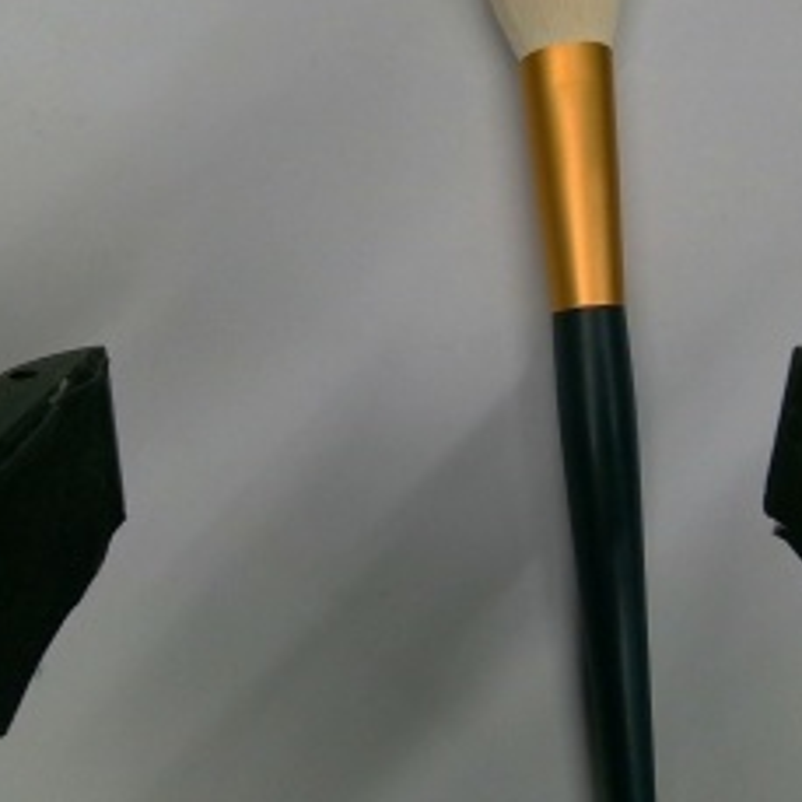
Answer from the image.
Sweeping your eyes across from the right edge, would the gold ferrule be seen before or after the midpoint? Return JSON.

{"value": "before"}

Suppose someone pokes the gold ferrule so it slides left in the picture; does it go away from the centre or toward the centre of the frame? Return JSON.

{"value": "toward the centre"}

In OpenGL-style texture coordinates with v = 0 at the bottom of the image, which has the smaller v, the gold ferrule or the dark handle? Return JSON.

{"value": "the dark handle"}

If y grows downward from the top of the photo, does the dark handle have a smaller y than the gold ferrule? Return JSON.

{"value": "no"}

